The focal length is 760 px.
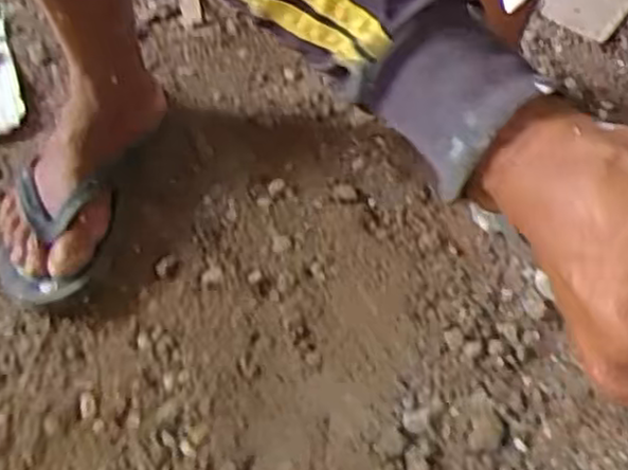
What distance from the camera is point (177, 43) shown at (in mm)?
937

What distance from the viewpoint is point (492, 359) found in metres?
0.67

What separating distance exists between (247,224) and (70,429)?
23.2cm

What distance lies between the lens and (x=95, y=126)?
737mm

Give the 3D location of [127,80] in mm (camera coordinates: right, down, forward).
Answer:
(-179, -152, 767)

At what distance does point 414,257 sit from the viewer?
0.74m

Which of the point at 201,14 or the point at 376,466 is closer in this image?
the point at 376,466

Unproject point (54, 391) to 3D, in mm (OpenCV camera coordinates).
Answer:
(-217, 130, 716)

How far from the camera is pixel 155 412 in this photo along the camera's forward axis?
696mm

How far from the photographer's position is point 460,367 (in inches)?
26.40

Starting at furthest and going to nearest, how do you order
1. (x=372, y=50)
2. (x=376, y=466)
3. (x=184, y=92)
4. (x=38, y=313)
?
(x=184, y=92), (x=38, y=313), (x=376, y=466), (x=372, y=50)

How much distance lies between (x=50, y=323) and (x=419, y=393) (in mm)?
338

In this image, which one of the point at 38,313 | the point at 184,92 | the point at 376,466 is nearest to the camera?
the point at 376,466

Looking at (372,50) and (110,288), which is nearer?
(372,50)

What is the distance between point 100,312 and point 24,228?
0.345 feet

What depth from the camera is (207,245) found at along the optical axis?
0.77 metres

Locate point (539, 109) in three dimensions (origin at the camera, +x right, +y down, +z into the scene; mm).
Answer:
(82, -46, 266)

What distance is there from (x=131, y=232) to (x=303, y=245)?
164 mm

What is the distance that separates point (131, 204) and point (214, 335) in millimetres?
159

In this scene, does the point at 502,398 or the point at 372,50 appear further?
the point at 502,398

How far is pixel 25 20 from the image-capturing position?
3.283 feet

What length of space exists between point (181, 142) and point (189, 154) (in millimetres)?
19

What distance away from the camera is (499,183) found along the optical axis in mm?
279
